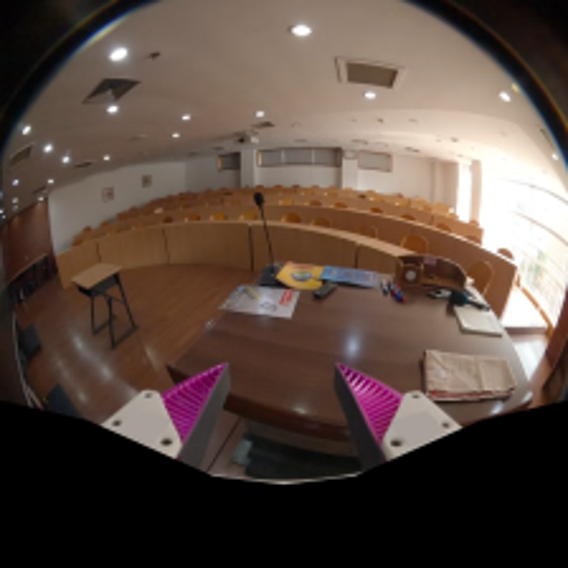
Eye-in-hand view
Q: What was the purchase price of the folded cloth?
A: The photo cannot show its price.
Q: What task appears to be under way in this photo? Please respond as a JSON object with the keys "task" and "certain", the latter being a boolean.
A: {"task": "possibly tidying or picking up items on a desk with a two-fingered gripper", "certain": false}
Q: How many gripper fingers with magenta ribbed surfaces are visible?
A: Two fingers.
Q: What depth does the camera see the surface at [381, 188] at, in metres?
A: 6.25 meters
